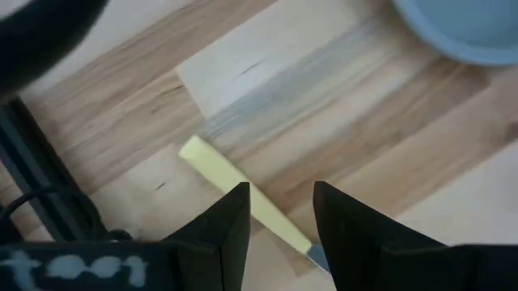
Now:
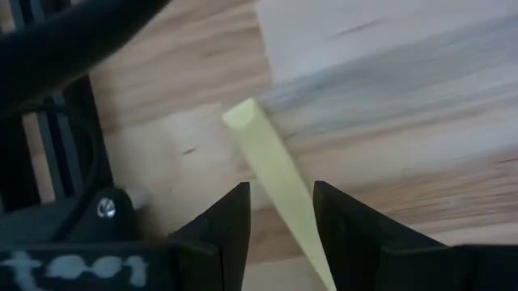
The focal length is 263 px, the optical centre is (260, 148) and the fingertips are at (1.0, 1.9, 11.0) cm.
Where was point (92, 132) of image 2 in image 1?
[80, 196]
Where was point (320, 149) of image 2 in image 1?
[251, 154]
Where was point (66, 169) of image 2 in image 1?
[68, 231]
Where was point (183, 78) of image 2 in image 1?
[139, 134]
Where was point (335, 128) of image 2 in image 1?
[256, 137]
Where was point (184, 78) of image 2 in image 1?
[139, 133]
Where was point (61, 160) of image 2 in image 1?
[61, 226]
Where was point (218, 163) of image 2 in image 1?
[184, 187]
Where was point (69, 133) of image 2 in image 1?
[61, 203]
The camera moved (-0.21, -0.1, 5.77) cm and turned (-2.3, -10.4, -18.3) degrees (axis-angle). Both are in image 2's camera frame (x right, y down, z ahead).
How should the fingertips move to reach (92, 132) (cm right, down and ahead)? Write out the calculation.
Match in image 1: (80, 196)
Lens distortion: small
Corrected for the turn = (80, 196) rotated by (2.3, 10.4, 18.3) degrees = (139, 135)
Disparity in x = 139 − 92 = 47 px
Pixels from centre = 139 − 260 = -121 px
Depth = (focal length × move right − pixels from centre × move ahead) / disparity = (263 × (-0.21) − (-121) × 5.77) / 47 = (-55.23 − (-698.17)) / 47 = 642.94 / 47 = 13.7 cm
Right of the camera = (x − centre x) × depth / focal length = (92 − 260) × 13.7 / 263 = -8.8 cm
Down from the camera = (y − centre y) × depth / focal length = (132 − 148) × 13.7 / 263 = -0.8 cm
From the fingertips = (right, down, depth) − fingertips = (-8.8, -0.8, 13.7) − (1.0, 1.9, 11.0) = (-9.8, -2.7, 2.7) cm
Between the fingers? no
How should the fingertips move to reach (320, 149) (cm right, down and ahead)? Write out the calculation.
Match in image 1: (251, 154)
Lens distortion: small
Corrected for the turn = (251, 154) rotated by (2.3, 10.4, 18.3) degrees = (298, 148)
Disparity in x = 298 − 320 = -22 px
Pixels from centre = 298 − 260 = 38 px
Depth = (focal length × move right − pixels from centre × move ahead) / disparity = (263 × (-0.21) − 38 × 5.77) / (-22) = (-55.23 − 219.26) / (-22) = -274.49 / (-22) = 12.5 cm
Right of the camera = (x − centre x) × depth / focal length = (320 − 260) × 12.5 / 263 = 2.9 cm
Down from the camera = (y − centre y) × depth / focal length = (149 − 148) × 12.5 / 263 = 0.0 cm
From the fingertips = (right, down, depth) − fingertips = (2.9, 0.0, 12.5) − (1.0, 1.9, 11.0) = (1.9, -1.9, 1.5) cm
Between the fingers? no
